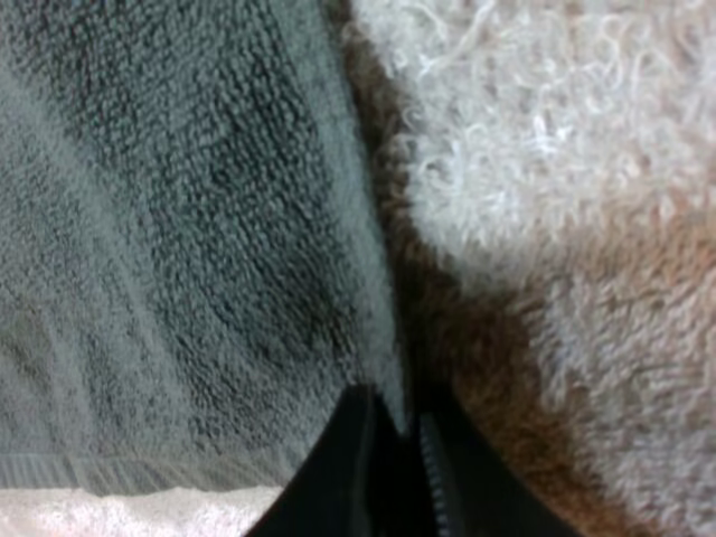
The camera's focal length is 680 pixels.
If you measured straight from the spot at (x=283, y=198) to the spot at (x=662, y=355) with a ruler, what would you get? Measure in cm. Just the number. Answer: 6
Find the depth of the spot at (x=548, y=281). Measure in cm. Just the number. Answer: 9
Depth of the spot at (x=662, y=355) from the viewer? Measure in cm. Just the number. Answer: 9
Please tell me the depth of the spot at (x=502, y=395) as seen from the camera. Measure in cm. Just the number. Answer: 10
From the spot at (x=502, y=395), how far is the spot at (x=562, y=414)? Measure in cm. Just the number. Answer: 1
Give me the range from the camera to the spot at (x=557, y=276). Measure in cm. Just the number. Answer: 9
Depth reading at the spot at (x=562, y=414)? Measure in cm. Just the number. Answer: 10
